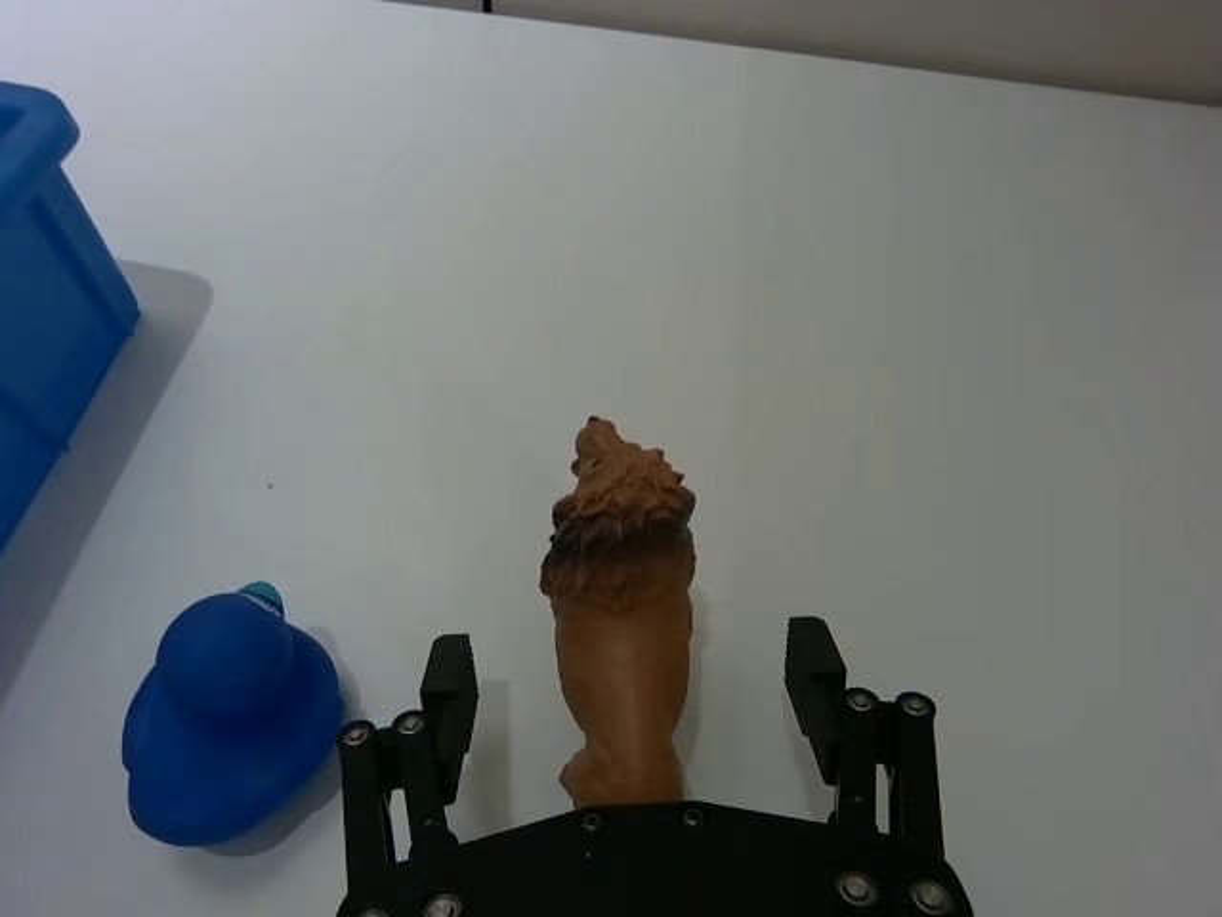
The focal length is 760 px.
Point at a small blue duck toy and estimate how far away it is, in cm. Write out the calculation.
Location: (226, 717)
Edges: (159, 650), (285, 804)
Span in the image = √((285 − 159)² + (804 − 650)²) = 199 px
Real span ≈ 4.3 cm
Distance = focal length × real span ÷ span in the image = 760 × 4.3 ÷ 199 = 16.4 cm
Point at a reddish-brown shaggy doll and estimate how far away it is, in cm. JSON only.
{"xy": [621, 595], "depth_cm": 15.1}
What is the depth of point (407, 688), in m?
0.193
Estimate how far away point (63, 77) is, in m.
0.329
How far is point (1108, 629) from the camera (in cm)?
21.8
